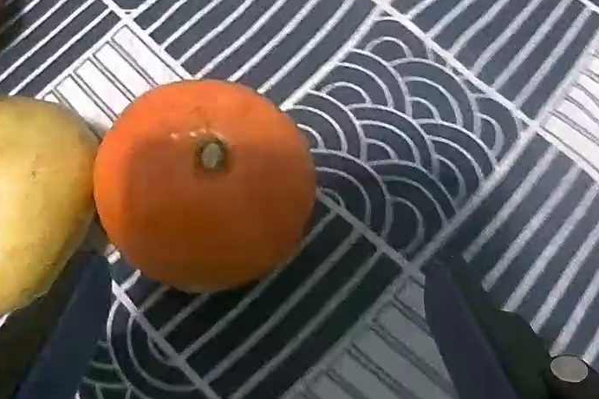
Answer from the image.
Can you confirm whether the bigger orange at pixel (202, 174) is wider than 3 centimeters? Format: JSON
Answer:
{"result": true}
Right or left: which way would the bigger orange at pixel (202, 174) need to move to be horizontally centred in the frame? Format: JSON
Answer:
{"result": "right"}
